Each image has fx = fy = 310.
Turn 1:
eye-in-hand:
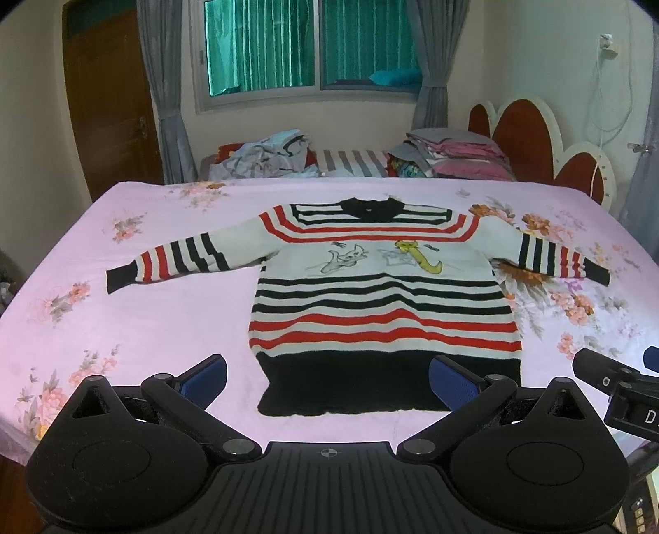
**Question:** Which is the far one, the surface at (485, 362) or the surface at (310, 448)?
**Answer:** The surface at (485, 362)

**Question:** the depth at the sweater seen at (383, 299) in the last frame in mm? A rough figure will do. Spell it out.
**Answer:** Four hundred sixty-six millimetres

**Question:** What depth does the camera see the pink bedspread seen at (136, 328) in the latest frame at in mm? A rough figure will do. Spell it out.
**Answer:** Four hundred fifteen millimetres

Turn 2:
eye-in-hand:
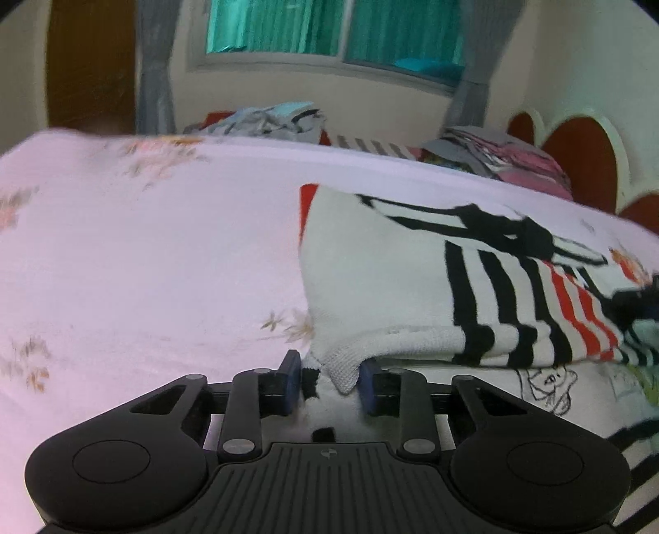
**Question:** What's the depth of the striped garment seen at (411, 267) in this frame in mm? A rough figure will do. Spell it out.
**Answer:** Two hundred four millimetres

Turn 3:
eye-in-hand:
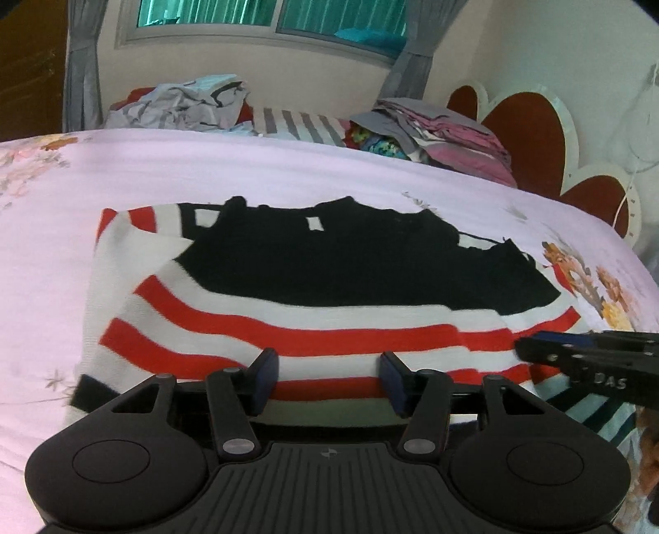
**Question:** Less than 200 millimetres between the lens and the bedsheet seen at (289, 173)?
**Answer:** No

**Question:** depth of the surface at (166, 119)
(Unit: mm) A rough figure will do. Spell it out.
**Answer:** Eight hundred thirty-five millimetres

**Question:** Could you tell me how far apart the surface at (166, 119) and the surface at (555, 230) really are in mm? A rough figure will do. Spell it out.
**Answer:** One thousand one hundred fifty-seven millimetres

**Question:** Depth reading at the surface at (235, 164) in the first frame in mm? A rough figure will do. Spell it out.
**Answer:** One thousand four hundred forty millimetres

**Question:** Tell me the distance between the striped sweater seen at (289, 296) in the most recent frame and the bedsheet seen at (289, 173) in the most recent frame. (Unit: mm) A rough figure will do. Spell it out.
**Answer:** One hundred eighty-four millimetres

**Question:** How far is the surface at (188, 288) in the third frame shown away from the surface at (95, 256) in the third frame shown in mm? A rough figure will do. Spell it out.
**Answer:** Seventy-eight millimetres

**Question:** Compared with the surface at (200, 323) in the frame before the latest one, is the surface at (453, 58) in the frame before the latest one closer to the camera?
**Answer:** No

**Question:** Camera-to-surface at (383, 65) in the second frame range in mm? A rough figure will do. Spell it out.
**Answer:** One thousand three hundred ninety-seven millimetres

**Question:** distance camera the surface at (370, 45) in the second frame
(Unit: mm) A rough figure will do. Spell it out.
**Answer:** One thousand three hundred twenty-three millimetres

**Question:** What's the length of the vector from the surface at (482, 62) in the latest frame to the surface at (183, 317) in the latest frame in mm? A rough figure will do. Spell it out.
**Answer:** One thousand nine hundred ninety-eight millimetres

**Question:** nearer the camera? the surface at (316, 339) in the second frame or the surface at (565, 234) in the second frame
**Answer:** The surface at (316, 339) in the second frame

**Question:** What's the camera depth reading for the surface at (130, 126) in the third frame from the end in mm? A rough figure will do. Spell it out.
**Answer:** One thousand five hundred ninety-eight millimetres

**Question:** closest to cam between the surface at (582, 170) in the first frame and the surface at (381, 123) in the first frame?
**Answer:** The surface at (582, 170) in the first frame

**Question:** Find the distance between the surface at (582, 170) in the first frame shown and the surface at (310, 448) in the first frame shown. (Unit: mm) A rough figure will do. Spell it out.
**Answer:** One thousand four hundred eighty-six millimetres

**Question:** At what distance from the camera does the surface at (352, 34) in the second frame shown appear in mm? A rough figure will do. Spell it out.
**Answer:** One thousand two hundred seventy-six millimetres

